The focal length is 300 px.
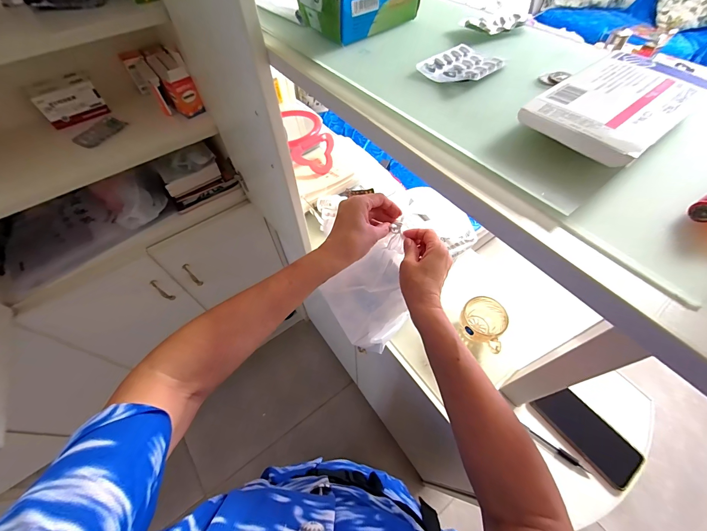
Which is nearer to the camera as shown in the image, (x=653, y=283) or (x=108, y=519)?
(x=653, y=283)

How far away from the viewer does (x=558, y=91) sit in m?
0.225

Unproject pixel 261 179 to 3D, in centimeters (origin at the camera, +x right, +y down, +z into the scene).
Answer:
(-24.9, -23.2, 80.2)

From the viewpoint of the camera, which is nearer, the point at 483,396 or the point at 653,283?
the point at 653,283

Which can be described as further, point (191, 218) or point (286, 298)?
point (191, 218)

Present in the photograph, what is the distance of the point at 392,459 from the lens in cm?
125.5

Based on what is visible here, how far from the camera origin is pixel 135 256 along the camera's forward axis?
0.766 metres

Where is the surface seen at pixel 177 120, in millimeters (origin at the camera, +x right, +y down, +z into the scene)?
(-422, -347, 710)

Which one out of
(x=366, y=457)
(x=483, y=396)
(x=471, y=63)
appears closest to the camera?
(x=471, y=63)

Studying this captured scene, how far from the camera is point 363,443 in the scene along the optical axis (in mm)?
1305

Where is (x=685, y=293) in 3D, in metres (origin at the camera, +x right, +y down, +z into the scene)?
(0.181, 0.015, 0.162)

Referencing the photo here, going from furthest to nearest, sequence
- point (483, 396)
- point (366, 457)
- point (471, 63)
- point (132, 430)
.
point (366, 457) > point (483, 396) > point (471, 63) > point (132, 430)

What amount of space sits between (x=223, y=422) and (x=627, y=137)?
1682mm

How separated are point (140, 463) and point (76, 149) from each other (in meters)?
0.736

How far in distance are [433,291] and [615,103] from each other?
0.781 feet

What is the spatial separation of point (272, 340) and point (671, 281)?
1.511 m

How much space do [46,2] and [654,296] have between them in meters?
0.929

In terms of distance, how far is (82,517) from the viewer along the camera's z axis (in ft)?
0.611

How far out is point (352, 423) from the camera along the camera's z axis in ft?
4.386

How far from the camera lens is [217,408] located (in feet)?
4.739

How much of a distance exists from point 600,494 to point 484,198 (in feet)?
1.784

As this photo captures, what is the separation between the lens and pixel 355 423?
4.380 ft

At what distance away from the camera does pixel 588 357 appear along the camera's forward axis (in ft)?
1.109
